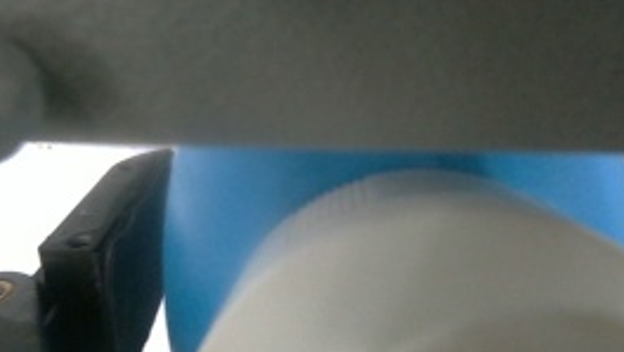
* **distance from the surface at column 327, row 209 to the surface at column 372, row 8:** 1.4 inches
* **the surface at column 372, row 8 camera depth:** 1.8 inches
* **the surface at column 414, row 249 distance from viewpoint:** 2.5 inches
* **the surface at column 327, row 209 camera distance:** 3.0 inches
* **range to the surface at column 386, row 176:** 3.1 inches
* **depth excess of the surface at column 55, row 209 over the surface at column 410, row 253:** 8.9 inches
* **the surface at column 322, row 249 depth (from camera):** 2.7 inches
